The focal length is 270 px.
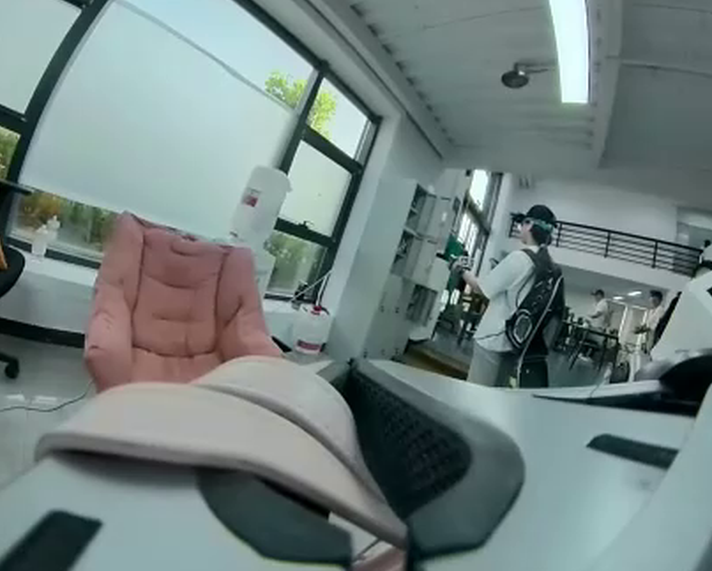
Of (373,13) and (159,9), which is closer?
(159,9)

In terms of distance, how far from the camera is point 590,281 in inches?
179.00

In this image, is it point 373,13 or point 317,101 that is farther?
point 317,101

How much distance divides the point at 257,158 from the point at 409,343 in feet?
8.94

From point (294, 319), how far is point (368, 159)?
1936 millimetres

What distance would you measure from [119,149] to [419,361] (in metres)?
3.62

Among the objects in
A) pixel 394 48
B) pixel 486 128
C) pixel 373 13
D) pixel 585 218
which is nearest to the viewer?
pixel 373 13

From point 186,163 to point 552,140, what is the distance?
12.715ft

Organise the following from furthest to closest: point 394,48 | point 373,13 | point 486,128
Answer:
point 486,128 → point 394,48 → point 373,13

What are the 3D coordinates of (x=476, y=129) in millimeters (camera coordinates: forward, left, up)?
(2953, -1613, 1976)

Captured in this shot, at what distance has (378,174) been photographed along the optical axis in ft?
8.96

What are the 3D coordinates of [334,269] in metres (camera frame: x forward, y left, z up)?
(2.900, 0.230, 0.169)

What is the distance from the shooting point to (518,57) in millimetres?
1585

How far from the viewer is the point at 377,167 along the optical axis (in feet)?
9.04

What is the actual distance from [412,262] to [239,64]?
96.20 inches

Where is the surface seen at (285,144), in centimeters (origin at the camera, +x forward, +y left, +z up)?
(213.8, 64.4, 126.3)

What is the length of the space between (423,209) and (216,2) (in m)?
2.72

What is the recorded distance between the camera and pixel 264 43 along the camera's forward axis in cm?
163.9

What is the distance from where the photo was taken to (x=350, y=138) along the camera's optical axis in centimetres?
273.1

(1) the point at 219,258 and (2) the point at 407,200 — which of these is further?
(2) the point at 407,200

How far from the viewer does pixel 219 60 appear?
1.47 meters

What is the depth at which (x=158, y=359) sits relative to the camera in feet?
3.02

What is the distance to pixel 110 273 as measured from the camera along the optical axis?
0.77m
